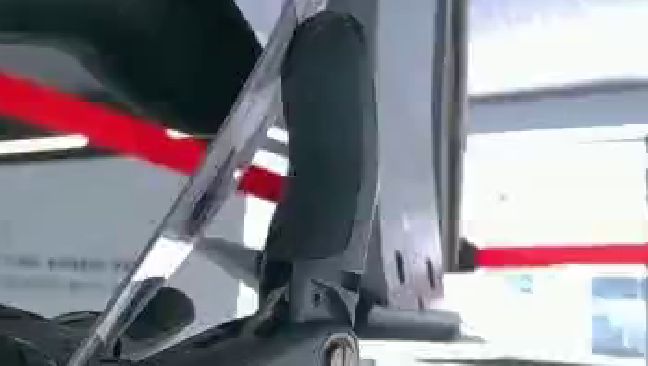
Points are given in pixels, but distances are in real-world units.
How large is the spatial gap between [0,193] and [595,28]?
8.446 ft

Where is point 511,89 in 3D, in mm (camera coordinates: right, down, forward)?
(742, -373, 3217)

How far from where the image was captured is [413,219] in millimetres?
1270

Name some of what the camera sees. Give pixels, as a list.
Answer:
- card [228, 152]

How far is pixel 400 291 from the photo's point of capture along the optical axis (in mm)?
1176

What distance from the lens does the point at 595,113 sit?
10.412 feet

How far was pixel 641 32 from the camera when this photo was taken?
257.8cm

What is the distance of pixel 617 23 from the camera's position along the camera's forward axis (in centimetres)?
250.9

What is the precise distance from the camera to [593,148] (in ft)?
11.468

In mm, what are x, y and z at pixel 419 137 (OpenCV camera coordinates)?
(155, -75, 1329)

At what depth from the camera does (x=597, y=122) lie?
3.155 m

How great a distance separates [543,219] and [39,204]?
2.194 meters

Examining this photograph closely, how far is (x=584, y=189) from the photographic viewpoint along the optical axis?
137.38 inches
